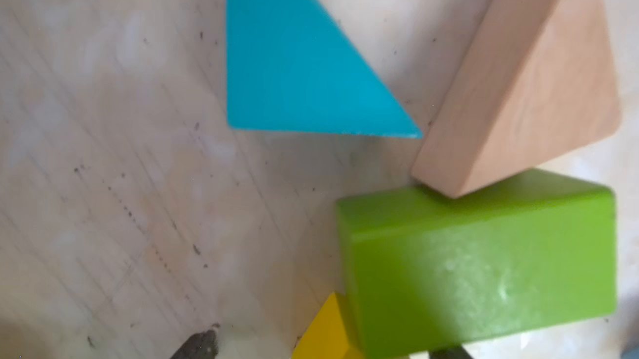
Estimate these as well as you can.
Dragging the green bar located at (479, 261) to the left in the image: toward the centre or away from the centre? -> toward the centre
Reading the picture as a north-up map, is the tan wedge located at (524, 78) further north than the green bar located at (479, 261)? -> yes
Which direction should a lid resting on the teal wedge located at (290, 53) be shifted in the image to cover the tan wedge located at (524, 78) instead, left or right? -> right
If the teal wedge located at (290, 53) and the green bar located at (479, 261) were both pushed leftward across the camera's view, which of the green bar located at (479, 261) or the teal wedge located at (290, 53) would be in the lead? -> the teal wedge
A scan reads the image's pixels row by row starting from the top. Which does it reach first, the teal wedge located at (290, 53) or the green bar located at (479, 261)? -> the teal wedge
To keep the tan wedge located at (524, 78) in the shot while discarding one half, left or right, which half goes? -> left
